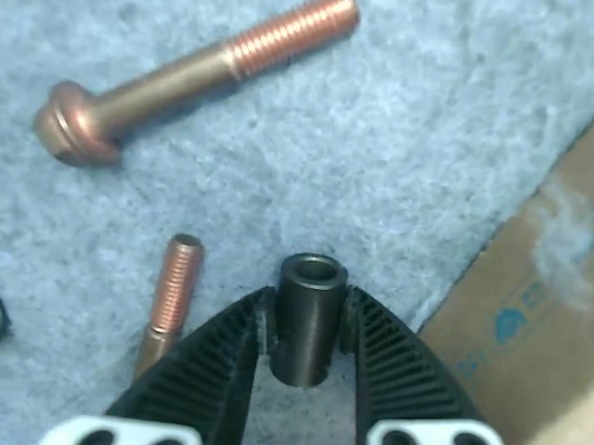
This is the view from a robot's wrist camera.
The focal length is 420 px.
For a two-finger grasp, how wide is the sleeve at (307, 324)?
1.8 cm

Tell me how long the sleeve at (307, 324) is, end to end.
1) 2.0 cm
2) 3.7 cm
2

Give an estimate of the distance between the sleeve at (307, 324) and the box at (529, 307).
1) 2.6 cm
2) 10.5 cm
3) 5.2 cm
3

